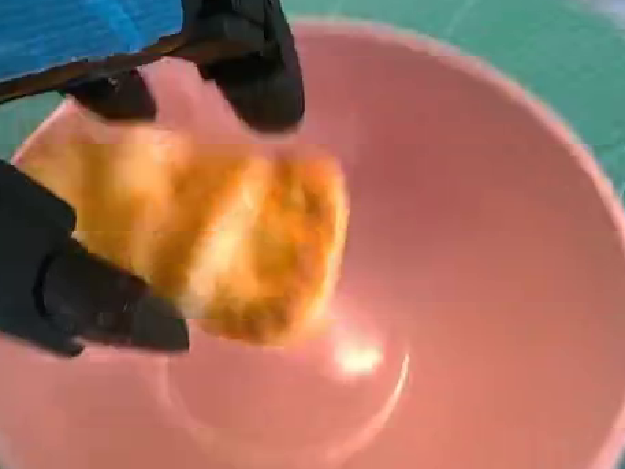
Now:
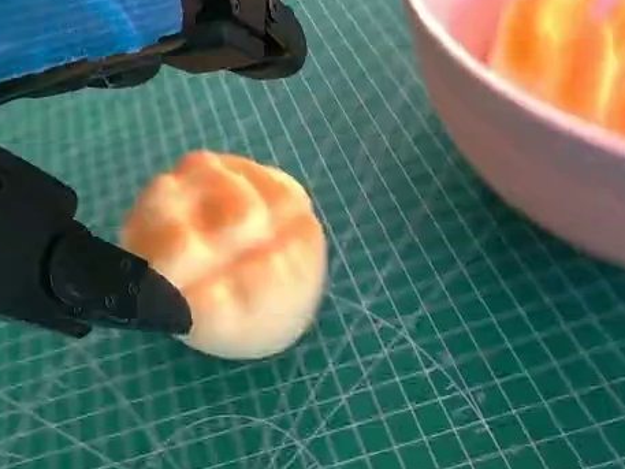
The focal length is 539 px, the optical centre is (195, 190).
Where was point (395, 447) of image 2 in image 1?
out of view
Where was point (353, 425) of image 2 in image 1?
out of view
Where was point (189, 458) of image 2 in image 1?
out of view
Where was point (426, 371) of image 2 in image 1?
out of view
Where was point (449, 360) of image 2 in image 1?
out of view
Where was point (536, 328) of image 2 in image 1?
out of view
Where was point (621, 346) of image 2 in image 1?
out of view
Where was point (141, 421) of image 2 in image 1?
out of view
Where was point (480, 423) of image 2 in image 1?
out of view
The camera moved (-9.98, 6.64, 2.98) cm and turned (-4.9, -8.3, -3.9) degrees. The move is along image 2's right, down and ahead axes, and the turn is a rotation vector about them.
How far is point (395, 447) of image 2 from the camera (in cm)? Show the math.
Same point in image 1: out of view, so can't triangulate
Depth ~ 16.8 cm
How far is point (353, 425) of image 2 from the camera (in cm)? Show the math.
Same point in image 1: out of view, so can't triangulate
Depth ~ 17.5 cm
